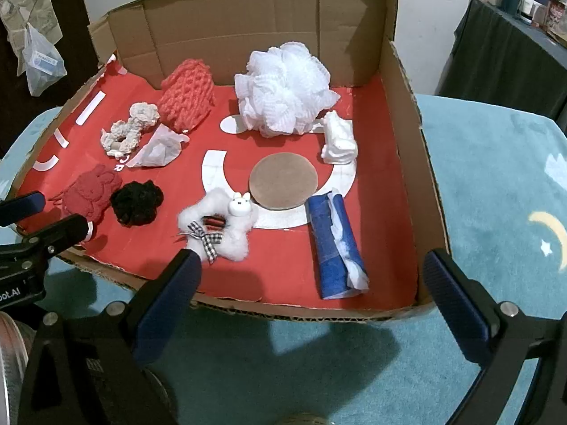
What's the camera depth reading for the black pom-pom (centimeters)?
approximately 17.5cm
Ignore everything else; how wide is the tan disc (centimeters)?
approximately 5.4cm
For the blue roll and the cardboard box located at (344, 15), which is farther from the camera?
the cardboard box
